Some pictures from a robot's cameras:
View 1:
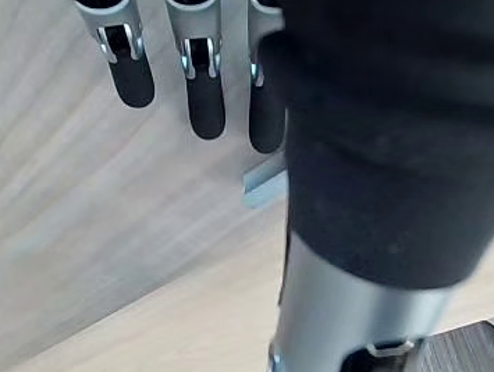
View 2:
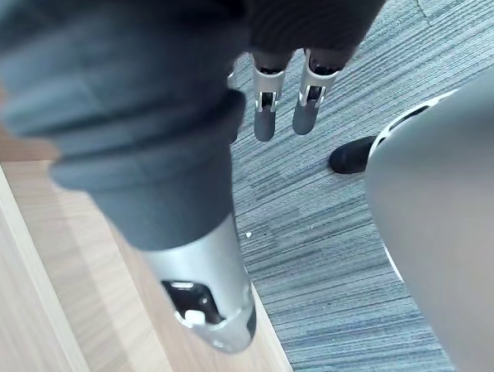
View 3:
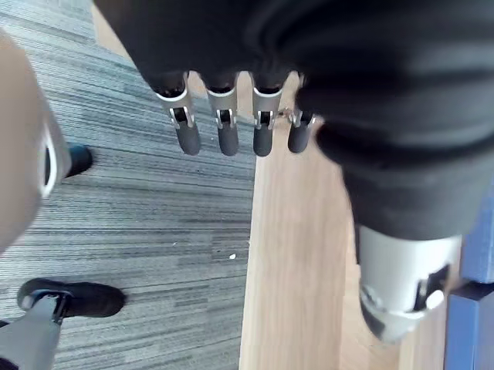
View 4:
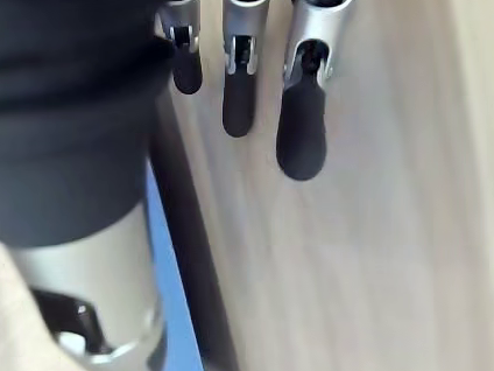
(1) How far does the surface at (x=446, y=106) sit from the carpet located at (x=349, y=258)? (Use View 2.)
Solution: 21.2 in
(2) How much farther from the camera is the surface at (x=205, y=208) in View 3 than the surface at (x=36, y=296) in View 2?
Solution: 13.7 in
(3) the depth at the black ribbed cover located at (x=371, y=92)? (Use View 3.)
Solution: 1.3 in
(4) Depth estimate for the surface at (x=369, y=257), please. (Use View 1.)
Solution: 2.7 in
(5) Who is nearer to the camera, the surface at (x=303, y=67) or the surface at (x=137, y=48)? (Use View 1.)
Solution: The surface at (x=303, y=67)
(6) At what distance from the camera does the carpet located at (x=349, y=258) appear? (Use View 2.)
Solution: 23.7 in
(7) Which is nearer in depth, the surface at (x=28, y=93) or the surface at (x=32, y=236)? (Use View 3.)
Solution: The surface at (x=28, y=93)
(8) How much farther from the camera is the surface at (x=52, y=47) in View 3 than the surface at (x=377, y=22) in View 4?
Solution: 14.4 in
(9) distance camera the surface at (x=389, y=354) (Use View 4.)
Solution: 5.6 in
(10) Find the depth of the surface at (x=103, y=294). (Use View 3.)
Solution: 19.8 in
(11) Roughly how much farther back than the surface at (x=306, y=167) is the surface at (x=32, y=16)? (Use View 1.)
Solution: 4.5 in
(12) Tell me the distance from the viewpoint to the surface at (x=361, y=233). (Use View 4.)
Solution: 5.3 in
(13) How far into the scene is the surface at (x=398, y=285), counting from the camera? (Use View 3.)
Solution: 2.3 in
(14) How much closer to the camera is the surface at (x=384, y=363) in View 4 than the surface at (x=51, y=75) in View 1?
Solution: 2.0 in
